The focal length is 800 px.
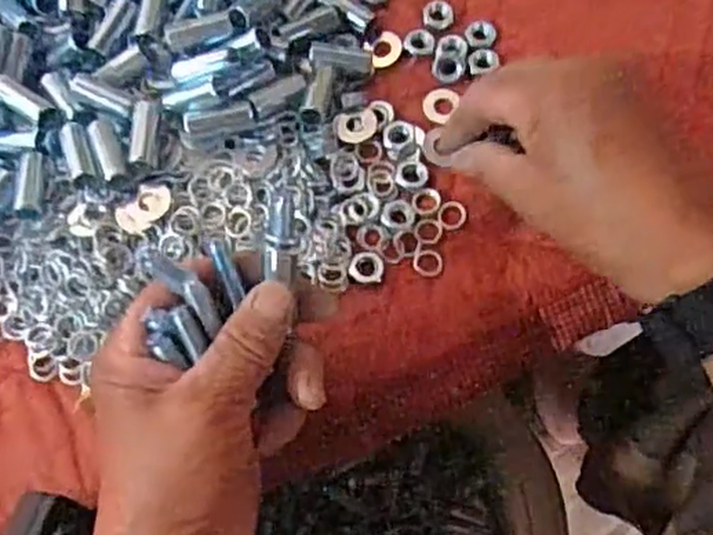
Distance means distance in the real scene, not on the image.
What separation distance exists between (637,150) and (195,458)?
0.198 m

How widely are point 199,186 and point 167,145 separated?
2.9 cm

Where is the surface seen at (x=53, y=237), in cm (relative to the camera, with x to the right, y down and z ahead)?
(-14.4, -1.4, 38.4)

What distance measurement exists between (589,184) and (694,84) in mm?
152

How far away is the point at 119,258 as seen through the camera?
37.9 cm

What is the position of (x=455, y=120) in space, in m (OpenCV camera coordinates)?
(0.046, -0.068, 0.373)

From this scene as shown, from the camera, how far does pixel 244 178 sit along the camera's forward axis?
395 millimetres

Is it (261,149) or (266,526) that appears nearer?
(261,149)

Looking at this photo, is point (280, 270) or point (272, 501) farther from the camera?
point (272, 501)

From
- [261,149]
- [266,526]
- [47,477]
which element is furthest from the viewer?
[266,526]

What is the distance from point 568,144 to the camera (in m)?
0.314

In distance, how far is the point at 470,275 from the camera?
387 millimetres

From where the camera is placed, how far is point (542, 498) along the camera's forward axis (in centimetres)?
61.7

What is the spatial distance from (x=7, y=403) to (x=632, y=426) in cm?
32.3

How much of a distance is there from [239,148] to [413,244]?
9.9cm

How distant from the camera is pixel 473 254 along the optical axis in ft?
1.278

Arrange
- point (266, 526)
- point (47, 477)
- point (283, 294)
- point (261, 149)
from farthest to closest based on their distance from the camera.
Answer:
point (266, 526) > point (261, 149) > point (47, 477) > point (283, 294)

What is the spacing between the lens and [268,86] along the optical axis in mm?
415

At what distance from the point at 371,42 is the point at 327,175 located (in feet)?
0.282

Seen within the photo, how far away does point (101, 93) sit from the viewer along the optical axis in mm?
401

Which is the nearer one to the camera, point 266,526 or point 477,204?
point 477,204

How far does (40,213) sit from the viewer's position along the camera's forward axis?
387 mm

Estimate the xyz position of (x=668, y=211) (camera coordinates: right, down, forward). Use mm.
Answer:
(117, -21, 299)
